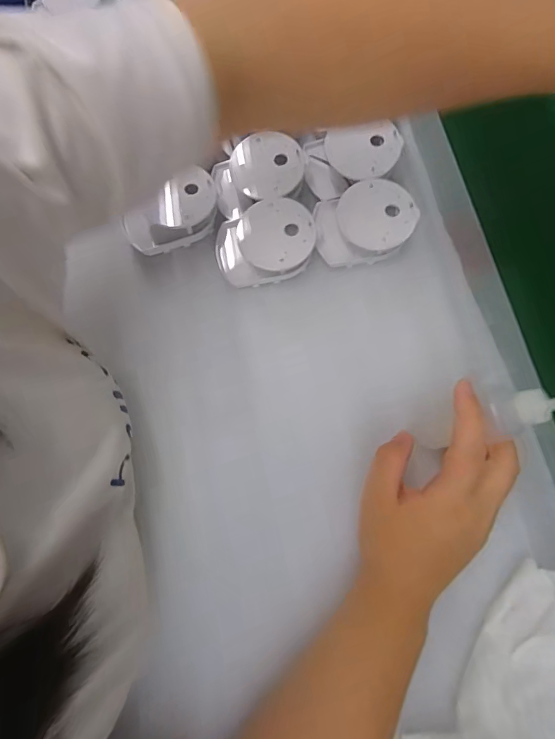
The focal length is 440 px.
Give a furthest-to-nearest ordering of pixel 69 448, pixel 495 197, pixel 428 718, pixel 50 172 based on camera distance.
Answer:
1. pixel 495 197
2. pixel 428 718
3. pixel 69 448
4. pixel 50 172

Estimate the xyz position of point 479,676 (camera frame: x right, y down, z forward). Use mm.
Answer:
(132, 198, 301)

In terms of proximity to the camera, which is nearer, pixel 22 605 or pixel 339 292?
pixel 22 605

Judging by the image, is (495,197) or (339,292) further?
(495,197)

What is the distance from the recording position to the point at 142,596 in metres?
0.29

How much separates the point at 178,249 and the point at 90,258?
74 millimetres

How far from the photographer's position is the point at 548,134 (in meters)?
0.42

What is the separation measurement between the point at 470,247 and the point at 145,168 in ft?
1.00

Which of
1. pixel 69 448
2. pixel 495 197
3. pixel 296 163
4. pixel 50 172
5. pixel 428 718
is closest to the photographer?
pixel 50 172

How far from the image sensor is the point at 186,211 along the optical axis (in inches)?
13.71

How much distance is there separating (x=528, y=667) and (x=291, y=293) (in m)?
0.31

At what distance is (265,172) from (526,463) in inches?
12.21

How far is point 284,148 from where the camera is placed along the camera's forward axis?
0.36m

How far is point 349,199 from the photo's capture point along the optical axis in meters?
0.35

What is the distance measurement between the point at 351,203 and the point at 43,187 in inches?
9.52

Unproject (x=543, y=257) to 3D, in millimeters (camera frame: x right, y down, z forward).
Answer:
(292, -125, 470)

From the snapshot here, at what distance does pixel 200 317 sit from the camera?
36.5 centimetres

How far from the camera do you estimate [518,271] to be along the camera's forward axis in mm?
488

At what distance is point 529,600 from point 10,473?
33.0cm

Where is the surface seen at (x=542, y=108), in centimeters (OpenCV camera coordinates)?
(26.4, -26.1, 41.5)

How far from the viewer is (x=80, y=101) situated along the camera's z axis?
0.18 m

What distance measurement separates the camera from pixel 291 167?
0.36m

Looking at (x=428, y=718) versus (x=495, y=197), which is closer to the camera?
(x=428, y=718)
